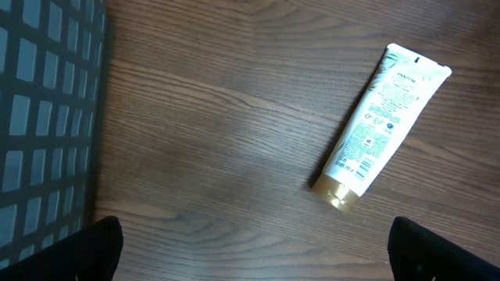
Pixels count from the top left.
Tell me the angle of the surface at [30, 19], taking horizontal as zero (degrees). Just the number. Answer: 85
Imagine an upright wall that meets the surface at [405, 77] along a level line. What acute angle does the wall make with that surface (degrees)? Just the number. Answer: 62
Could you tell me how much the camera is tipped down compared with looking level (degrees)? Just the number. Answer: 88
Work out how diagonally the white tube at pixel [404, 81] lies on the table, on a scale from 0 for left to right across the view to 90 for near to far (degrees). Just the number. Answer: 54
